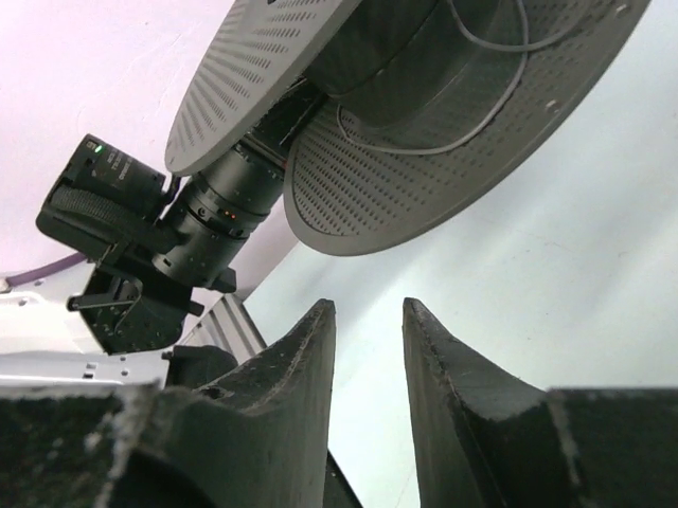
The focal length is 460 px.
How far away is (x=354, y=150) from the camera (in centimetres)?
20.3

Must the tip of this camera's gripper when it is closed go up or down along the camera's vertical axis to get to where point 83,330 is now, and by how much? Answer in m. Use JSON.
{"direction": "down", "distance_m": 0.038}

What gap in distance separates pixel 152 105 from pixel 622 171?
590 millimetres

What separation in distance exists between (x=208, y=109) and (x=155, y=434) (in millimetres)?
157

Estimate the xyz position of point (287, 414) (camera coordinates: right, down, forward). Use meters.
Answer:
(-0.007, 0.023, 0.067)

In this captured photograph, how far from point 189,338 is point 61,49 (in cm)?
45.6

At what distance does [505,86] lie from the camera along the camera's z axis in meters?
0.143

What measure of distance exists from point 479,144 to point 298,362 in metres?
0.092

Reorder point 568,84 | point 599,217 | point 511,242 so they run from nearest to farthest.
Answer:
point 568,84
point 599,217
point 511,242

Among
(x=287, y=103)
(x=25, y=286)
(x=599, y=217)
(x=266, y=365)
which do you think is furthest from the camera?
(x=599, y=217)

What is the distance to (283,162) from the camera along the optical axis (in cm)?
27.6

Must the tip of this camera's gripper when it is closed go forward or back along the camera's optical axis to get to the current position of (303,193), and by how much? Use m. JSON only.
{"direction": "forward", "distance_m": 0.078}

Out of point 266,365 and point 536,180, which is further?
point 536,180

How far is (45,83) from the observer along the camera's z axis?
579 mm

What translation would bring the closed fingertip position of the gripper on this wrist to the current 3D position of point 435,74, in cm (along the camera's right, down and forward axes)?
(2.6, -8.5, 1.9)

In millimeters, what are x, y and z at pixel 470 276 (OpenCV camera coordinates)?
(144, 25, 488)

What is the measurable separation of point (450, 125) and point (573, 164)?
0.399m

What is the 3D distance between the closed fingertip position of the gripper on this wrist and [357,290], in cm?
44.3

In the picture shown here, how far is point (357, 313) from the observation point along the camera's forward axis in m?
0.566

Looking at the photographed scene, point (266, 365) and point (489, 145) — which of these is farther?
point (489, 145)

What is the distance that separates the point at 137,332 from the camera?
0.344 metres

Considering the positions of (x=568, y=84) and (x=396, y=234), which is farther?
(x=396, y=234)

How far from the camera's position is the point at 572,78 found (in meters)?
0.122

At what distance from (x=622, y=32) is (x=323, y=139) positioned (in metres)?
0.146

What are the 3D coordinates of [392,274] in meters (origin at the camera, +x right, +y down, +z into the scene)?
(0.068, 0.026, 0.568)

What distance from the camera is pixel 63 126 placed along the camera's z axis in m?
0.604

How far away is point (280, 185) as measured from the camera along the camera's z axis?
307 millimetres
